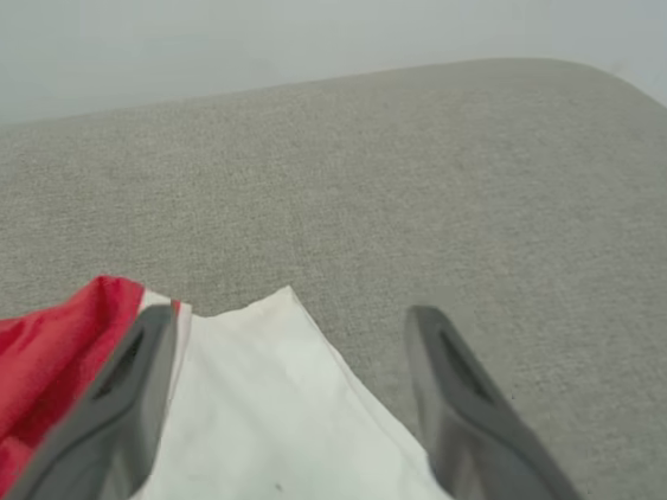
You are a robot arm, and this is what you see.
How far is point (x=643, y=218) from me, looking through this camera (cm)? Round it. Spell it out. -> Twenty-nine centimetres.
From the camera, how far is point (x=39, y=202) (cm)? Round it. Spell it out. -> Twenty-nine centimetres.
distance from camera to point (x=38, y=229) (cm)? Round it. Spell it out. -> Twenty-seven centimetres.
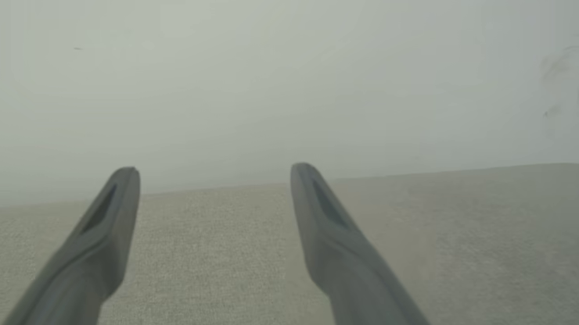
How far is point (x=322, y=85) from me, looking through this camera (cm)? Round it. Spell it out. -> Sixty-four centimetres.
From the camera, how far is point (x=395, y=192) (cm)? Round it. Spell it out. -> Forty-nine centimetres.
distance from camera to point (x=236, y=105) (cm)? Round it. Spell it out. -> Sixty-one centimetres.
